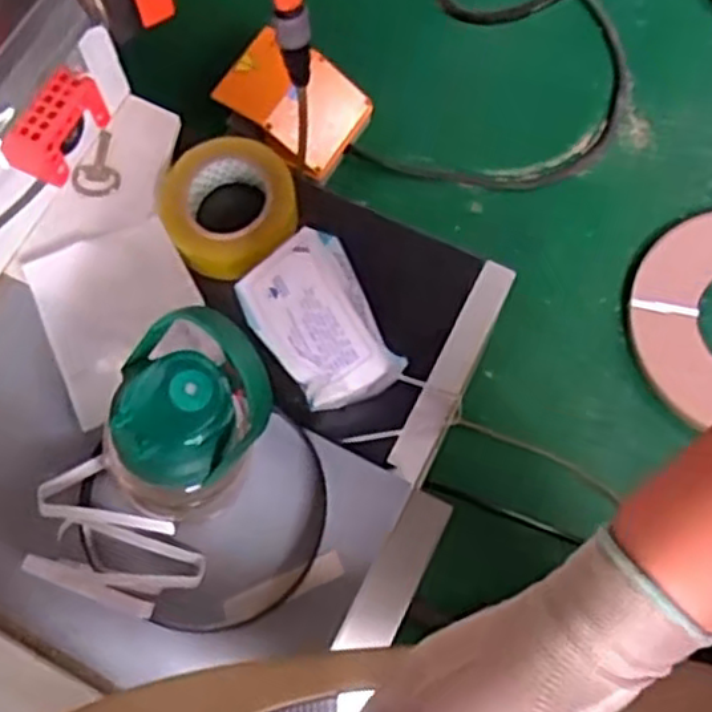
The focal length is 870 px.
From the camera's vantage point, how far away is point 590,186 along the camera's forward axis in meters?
1.626

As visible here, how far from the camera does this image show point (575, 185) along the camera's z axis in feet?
5.319

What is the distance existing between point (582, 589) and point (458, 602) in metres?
0.949

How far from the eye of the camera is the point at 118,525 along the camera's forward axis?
69.2 centimetres

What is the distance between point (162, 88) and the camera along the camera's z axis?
1.436 meters

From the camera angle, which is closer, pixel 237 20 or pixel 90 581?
pixel 90 581

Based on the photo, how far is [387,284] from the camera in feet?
3.016

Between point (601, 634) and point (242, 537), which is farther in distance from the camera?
point (242, 537)

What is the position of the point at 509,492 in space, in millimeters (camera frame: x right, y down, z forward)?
(236, 209, 1359)

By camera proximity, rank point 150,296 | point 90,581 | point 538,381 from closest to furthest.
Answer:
point 90,581, point 150,296, point 538,381

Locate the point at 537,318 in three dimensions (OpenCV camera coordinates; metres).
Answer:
(0.316, -0.067, 1.529)

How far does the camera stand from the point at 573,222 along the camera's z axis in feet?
5.225

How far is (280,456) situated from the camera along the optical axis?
0.748 meters

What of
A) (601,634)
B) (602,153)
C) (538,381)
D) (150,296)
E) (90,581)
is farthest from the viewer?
(602,153)

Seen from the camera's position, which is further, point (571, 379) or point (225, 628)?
point (571, 379)

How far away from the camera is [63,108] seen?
60.5 cm

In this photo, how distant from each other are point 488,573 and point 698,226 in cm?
72.0

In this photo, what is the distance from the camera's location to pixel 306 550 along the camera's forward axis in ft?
2.369

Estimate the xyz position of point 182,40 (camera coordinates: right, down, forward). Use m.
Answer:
(-0.279, -0.509, 1.369)

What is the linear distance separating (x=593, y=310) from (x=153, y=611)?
3.528 ft

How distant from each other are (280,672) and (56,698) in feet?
0.581

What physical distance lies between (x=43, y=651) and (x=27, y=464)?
165mm

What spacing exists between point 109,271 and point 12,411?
0.154 metres
